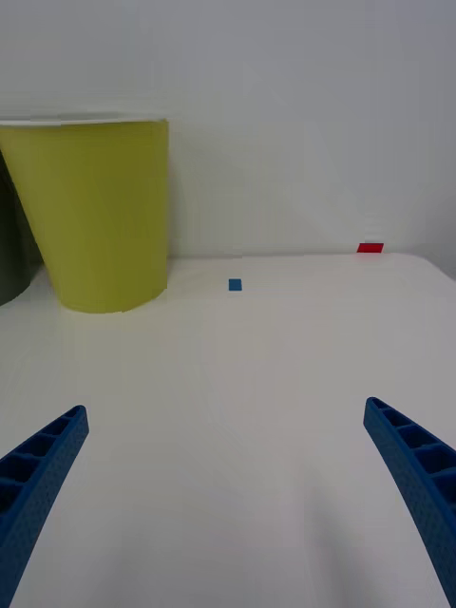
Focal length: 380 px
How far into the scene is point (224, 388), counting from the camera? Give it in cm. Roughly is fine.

36cm

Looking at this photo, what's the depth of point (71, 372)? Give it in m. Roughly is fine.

0.39m

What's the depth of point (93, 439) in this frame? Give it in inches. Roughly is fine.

12in

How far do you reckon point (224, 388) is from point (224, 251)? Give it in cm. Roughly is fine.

34cm

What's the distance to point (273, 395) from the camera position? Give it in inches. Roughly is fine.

14in

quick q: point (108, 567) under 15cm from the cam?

No

